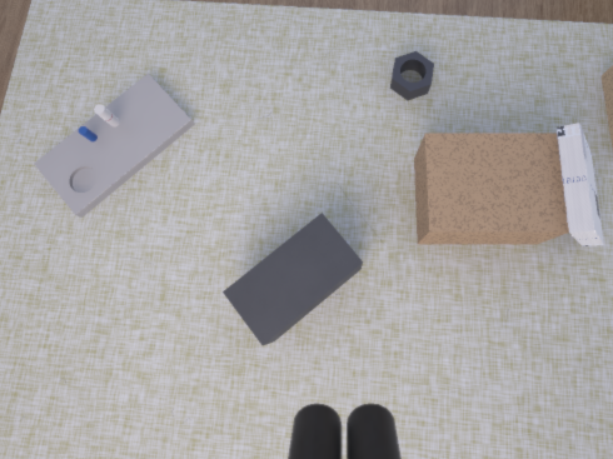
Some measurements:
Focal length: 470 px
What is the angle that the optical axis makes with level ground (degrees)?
78 degrees
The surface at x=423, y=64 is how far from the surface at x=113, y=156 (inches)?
10 in
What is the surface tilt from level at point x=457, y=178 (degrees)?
0 degrees
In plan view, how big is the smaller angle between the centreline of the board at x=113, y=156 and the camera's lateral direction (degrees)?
42 degrees
